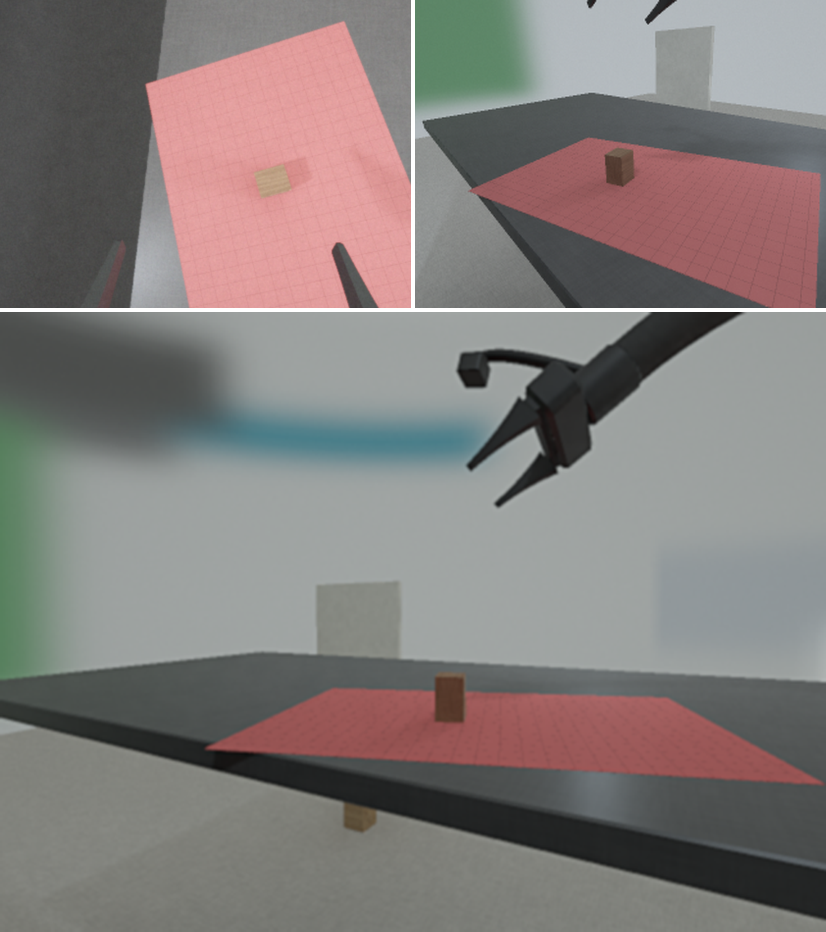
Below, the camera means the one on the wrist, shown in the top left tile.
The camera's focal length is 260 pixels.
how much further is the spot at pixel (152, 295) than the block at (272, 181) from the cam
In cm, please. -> ~6 cm
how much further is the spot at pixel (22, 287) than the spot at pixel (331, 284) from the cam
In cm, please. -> ~24 cm
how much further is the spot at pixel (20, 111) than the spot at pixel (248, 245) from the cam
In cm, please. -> ~19 cm
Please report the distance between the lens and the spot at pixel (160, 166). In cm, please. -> ~42 cm
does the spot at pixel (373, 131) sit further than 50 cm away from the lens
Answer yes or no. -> No
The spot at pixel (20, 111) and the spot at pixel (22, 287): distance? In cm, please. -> ~37 cm
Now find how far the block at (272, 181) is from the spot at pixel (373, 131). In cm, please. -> ~17 cm
